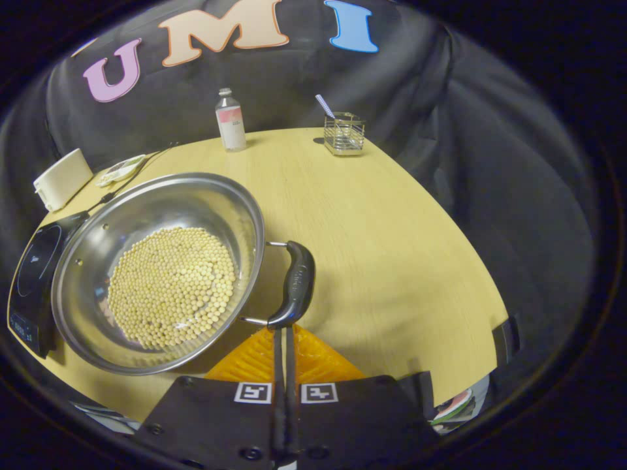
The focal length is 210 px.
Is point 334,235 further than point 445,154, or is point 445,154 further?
point 445,154

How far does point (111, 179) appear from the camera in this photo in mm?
359

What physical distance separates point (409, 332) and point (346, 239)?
0.151 metres

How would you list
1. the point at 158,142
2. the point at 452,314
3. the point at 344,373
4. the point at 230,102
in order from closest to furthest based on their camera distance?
1. the point at 344,373
2. the point at 452,314
3. the point at 230,102
4. the point at 158,142

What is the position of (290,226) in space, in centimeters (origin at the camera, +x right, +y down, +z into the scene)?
(-3.1, -1.4, 28.5)

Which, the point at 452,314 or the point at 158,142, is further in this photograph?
the point at 158,142

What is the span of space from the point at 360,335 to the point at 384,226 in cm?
17.5

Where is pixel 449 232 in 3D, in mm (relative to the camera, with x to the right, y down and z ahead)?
(222, -7, 289)

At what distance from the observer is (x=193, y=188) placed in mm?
239

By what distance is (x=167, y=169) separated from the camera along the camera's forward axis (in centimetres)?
41.7

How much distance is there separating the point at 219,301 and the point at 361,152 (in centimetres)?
43.7

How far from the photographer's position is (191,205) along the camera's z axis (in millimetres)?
250

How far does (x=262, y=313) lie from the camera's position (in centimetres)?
19.3

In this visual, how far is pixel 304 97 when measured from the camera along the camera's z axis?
514 millimetres

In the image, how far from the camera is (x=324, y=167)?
1.324ft

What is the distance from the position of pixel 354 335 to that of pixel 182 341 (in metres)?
0.172

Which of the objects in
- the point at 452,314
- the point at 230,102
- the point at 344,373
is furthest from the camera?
the point at 230,102

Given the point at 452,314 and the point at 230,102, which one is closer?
the point at 452,314

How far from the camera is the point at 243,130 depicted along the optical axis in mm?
443

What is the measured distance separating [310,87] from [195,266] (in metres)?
0.626

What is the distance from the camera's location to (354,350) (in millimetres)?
171

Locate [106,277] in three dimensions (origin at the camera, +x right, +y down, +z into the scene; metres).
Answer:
(-0.285, 0.067, 0.180)

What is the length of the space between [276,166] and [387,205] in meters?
0.235
